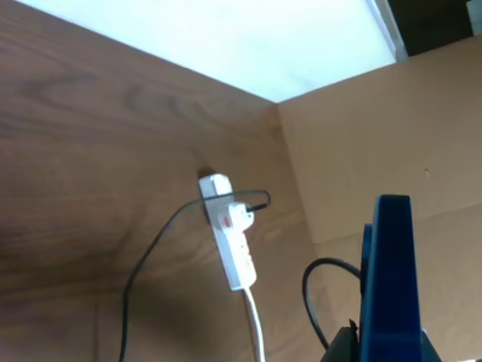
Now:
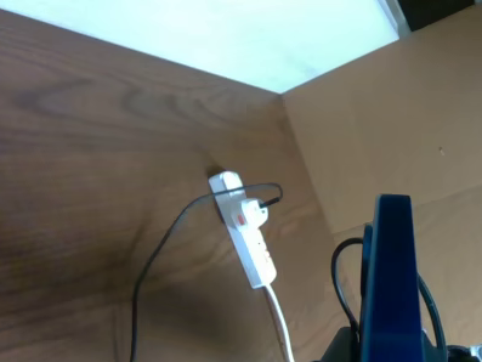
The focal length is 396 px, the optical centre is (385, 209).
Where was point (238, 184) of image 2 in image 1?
[228, 187]
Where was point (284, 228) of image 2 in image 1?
[268, 234]
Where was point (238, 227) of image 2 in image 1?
[223, 229]
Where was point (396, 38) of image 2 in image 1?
[393, 61]
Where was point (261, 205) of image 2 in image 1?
[248, 210]
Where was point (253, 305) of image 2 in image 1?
[230, 307]
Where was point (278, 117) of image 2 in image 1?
[272, 125]
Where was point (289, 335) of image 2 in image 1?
[263, 339]
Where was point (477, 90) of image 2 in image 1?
[466, 118]
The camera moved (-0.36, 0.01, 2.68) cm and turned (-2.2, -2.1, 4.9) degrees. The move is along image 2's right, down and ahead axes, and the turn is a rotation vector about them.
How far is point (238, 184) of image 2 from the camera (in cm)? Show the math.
Match in image 1: (228, 187)
Lens distortion: small
With the camera's turn undone = (228, 187) rotated by (2.2, 2.1, -4.9) degrees = (242, 185)
Parallax in x = 242 - 238 = 4 px, too small to triangulate
Depth ≈ 69.5 cm
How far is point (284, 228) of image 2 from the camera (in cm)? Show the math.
Match in image 1: (268, 234)
Lens distortion: small
With the camera's turn undone = (268, 234) rotated by (2.2, 2.1, -4.9) degrees = (286, 228)
Parallax in x = 286 - 284 = 2 px, too small to triangulate
Depth ≈ 86.4 cm
